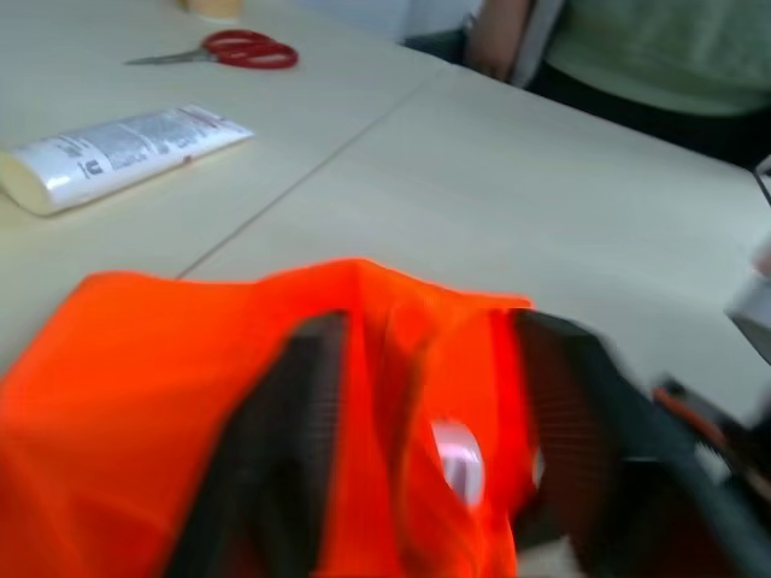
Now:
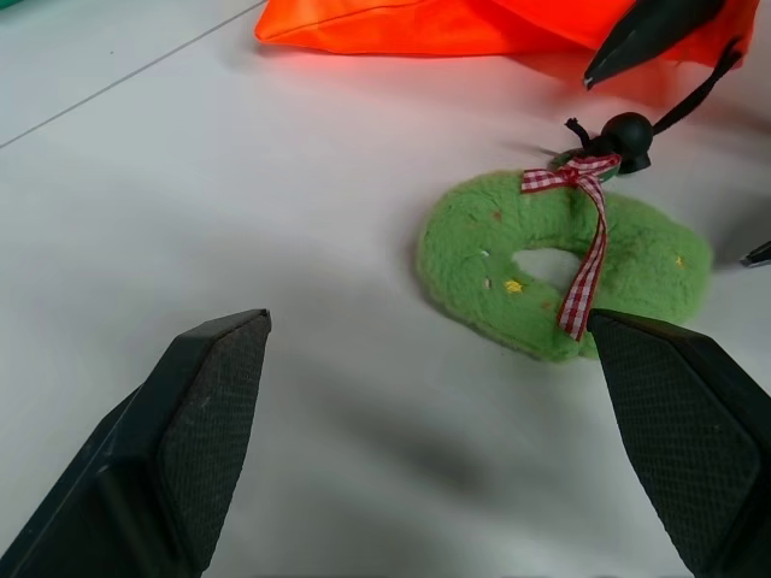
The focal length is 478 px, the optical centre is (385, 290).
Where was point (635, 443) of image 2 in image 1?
on the gripper
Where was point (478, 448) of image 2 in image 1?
out of view
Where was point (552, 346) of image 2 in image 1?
out of view
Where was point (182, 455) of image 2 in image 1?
on the gripper
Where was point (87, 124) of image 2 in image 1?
out of view
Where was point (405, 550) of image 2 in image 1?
out of view
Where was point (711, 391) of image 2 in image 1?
on the gripper
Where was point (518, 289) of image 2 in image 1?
out of view
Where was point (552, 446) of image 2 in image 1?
out of view
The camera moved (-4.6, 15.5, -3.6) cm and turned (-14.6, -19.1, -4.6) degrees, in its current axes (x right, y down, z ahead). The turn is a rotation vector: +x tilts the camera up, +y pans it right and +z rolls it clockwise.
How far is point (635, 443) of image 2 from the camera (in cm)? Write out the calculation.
Match in image 1: it moves with the camera, so can't triangulate
Estimated depth ≈ 8.5 cm
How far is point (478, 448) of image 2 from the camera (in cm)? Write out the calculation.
Match in image 1: out of view, so can't triangulate
Estimated depth ≈ 11.6 cm
